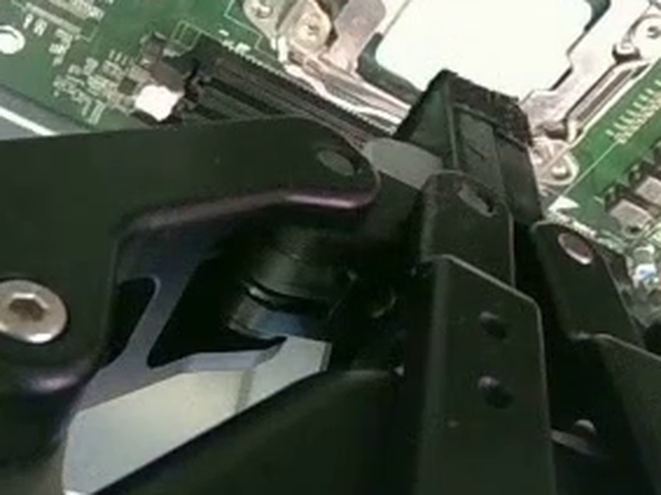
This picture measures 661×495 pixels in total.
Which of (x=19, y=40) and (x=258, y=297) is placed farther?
(x=19, y=40)

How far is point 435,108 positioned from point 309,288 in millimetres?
55

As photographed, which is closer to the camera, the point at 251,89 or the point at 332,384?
the point at 332,384

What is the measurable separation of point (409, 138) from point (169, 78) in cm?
9.6

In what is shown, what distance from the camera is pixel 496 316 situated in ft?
0.315

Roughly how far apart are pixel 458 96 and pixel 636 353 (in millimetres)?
67

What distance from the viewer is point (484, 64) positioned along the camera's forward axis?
0.229 m

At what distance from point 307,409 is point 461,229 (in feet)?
0.130

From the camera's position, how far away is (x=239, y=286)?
0.363 feet

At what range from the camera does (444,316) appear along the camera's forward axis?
0.092 m

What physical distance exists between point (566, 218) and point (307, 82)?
88mm

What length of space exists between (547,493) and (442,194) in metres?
0.052

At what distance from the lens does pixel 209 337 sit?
112 mm

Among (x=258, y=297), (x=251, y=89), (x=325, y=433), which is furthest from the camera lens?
(x=251, y=89)

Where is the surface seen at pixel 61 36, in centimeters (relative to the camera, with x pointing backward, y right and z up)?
(-24.9, -7.1, 5.7)

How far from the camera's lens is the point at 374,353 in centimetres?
10.3

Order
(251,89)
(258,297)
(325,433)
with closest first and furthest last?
(325,433) < (258,297) < (251,89)

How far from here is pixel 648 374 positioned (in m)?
0.098

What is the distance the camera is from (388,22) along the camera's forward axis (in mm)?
225

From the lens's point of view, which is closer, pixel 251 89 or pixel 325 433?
pixel 325 433

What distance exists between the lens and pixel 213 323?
11.1 cm

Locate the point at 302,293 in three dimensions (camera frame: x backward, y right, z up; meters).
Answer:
(-0.114, -0.003, -0.005)

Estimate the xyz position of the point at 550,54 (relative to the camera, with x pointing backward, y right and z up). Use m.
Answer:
(-0.226, 0.055, 0.048)
